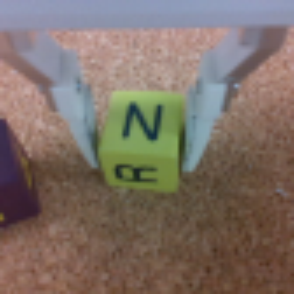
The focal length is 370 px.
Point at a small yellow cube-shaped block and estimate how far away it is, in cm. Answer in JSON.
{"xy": [141, 145], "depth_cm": 15.9}
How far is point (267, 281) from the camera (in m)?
0.154
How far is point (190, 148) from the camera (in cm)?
17.0
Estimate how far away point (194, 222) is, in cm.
17.0
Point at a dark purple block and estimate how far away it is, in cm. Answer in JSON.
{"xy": [19, 201], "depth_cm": 16.0}
